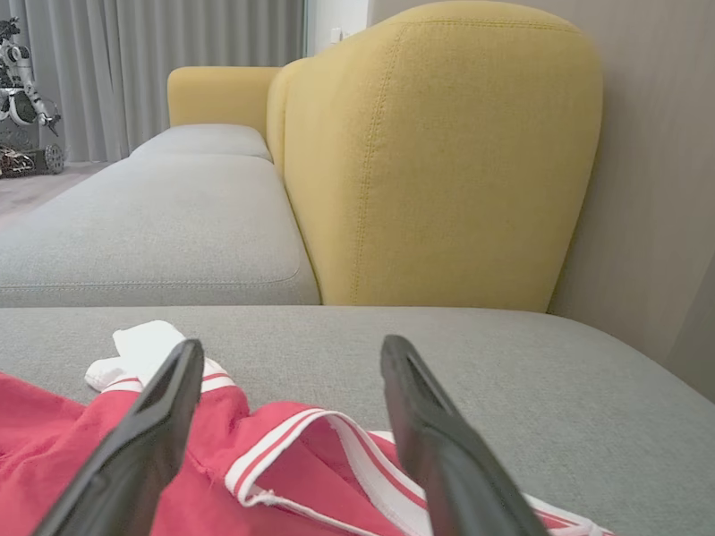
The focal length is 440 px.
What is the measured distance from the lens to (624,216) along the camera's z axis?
582 mm

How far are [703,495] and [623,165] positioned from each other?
0.417 metres

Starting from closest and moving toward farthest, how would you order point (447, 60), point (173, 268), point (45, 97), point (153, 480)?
point (153, 480) → point (447, 60) → point (173, 268) → point (45, 97)

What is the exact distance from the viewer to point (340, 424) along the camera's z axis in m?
0.217

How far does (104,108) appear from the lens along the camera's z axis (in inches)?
128.19

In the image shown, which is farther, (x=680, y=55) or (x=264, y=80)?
(x=264, y=80)

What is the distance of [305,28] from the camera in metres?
3.351

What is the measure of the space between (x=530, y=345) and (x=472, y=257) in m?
0.176

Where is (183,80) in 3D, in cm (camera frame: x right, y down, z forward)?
(-104.1, -112.6, 262.5)

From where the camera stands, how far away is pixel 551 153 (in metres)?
0.565

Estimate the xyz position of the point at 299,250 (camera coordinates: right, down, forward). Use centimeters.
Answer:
(-9.9, -3.0, 74.8)

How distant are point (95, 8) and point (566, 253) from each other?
368.8 cm

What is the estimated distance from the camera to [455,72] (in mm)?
517

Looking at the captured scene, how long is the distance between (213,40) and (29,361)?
3573mm

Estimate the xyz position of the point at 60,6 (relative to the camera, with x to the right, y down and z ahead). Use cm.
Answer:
(-208.7, -186.5, 297.6)

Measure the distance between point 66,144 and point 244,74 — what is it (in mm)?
1715

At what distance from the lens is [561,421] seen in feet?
1.056

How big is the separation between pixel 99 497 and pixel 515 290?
0.615 m

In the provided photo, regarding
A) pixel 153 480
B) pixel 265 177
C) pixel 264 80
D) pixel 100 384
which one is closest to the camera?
pixel 153 480

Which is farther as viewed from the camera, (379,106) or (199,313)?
(379,106)

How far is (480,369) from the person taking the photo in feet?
1.226

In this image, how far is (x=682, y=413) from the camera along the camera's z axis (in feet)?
1.183

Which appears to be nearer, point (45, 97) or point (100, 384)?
point (100, 384)
